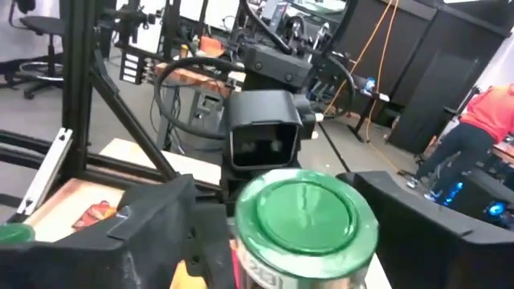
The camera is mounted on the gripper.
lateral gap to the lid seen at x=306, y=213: 0.005 meters right.
